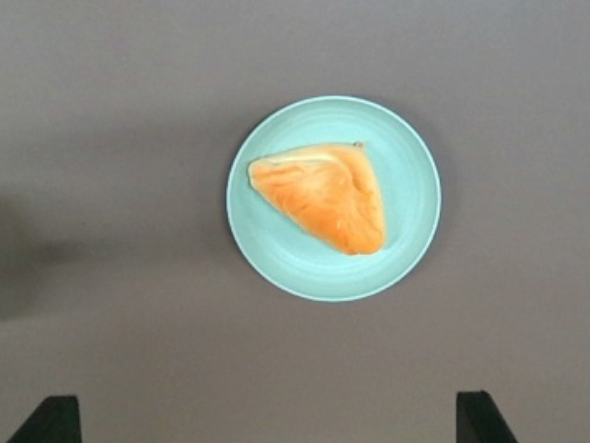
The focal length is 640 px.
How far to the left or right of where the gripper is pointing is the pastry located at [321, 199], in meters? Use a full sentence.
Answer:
The lateral shift required before the jaws line up with the pastry located at [321, 199] is 0.013 m to the right.
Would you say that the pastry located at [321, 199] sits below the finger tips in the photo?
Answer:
No.
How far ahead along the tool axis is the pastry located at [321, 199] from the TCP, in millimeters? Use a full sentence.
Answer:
The approach depth from the fingertips to the pastry located at [321, 199] is about 420 mm.
